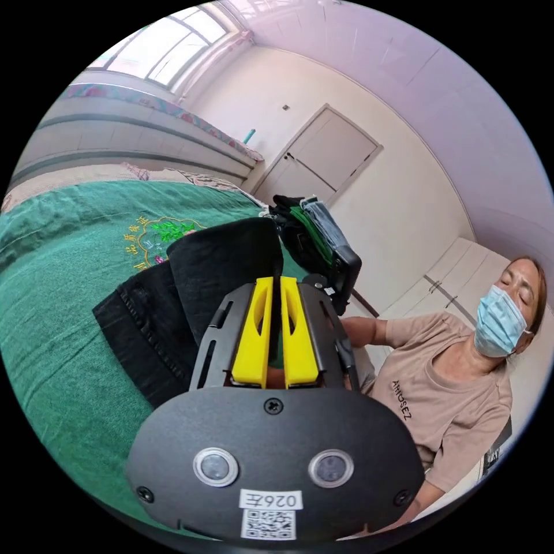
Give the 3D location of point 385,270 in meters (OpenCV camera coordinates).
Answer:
(2.257, -0.237, 3.003)

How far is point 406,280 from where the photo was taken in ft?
9.728

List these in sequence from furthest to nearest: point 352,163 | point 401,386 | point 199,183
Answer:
point 352,163 → point 199,183 → point 401,386

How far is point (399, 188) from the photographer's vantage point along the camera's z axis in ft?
7.470

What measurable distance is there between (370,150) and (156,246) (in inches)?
143.32

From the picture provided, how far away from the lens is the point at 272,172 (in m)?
2.722

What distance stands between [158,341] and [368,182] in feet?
11.444

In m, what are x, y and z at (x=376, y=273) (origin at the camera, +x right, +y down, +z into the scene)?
(2.062, -0.176, 3.079)

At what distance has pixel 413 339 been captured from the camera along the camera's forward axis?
47.2 cm

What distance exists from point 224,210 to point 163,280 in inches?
26.06

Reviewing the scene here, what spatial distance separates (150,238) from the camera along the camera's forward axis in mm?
371

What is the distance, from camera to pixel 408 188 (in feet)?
7.241

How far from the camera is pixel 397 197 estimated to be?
236.3 centimetres

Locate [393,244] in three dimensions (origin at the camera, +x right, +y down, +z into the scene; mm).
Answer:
(2320, -739, 2757)

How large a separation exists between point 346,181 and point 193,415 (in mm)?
3406

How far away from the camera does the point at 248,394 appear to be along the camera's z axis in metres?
0.050

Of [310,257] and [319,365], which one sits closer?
[319,365]

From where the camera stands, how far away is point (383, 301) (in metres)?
3.274

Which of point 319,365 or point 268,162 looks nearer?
point 319,365

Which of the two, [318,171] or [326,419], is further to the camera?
[318,171]

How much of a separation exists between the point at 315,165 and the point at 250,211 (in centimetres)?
240.9

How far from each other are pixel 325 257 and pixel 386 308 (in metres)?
3.391

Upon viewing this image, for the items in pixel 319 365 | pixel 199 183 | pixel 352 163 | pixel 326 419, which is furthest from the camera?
pixel 352 163
